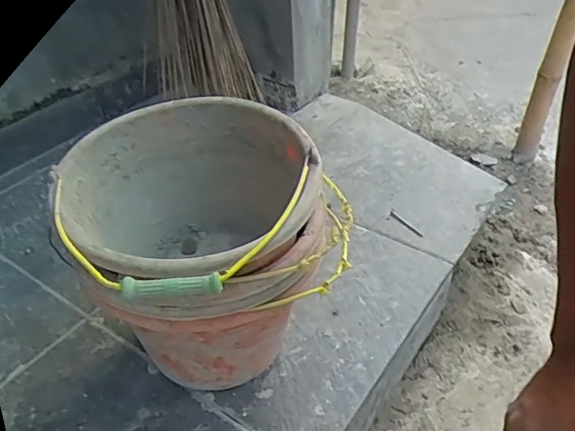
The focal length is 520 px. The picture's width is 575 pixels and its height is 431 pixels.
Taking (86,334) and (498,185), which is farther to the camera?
(498,185)

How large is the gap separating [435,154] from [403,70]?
927mm

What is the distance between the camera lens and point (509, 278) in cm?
98.3

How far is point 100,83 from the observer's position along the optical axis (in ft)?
4.350

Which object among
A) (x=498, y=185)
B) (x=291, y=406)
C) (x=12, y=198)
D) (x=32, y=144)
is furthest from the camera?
(x=32, y=144)

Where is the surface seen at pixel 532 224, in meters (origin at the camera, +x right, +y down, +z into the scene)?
(0.567, 0.022, 1.204)

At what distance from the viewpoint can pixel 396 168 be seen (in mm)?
1058

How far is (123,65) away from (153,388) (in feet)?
3.165

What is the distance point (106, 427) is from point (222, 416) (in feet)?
0.474

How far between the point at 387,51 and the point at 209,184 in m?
1.641

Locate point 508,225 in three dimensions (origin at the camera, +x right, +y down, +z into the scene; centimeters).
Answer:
(50.6, 2.3, 119.3)

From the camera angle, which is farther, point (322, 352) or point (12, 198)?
point (12, 198)

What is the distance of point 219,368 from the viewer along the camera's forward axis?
2.067ft

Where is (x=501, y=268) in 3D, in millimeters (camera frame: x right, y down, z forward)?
(413, 101, 1005)

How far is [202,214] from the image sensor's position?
0.751 m

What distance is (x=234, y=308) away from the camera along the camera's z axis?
1.666 feet

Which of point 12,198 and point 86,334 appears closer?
point 86,334

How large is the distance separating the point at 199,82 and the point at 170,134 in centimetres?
57.6

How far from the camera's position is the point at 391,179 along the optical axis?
1.028 m

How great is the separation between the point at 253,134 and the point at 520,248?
2.408 feet

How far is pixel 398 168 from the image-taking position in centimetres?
105.9

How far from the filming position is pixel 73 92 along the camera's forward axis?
1.270m

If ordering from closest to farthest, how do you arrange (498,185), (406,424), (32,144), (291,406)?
(291,406)
(406,424)
(498,185)
(32,144)
